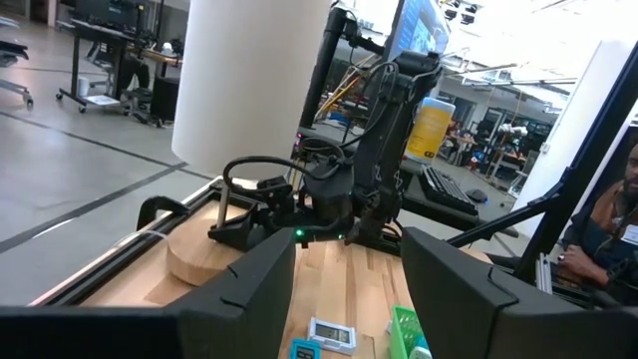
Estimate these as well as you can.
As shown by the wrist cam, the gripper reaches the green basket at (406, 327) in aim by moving down.
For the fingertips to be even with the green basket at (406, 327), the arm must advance 0.237 meters.
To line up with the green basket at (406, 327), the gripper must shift right.
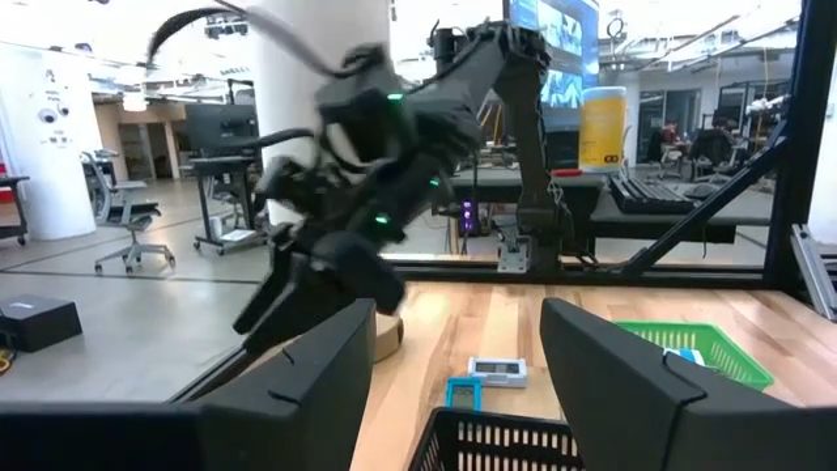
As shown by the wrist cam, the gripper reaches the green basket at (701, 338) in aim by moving down.
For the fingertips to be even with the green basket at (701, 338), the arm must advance 0.281 meters.
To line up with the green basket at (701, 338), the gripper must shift right.
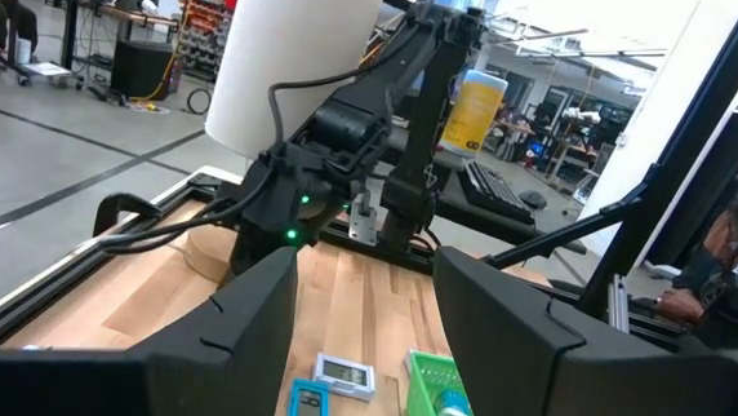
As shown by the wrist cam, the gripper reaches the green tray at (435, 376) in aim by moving down.
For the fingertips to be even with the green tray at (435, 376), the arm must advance 0.233 meters.
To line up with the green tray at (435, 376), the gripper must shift right.
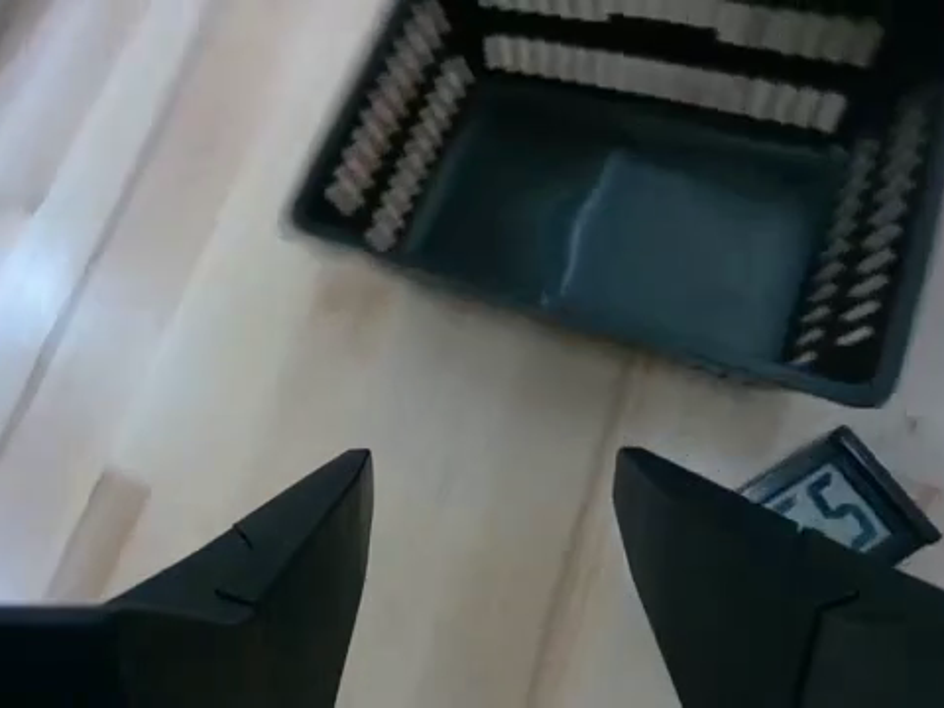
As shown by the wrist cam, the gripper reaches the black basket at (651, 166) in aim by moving up.
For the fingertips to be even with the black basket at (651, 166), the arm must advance 0.126 meters.
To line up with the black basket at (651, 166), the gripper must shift right.
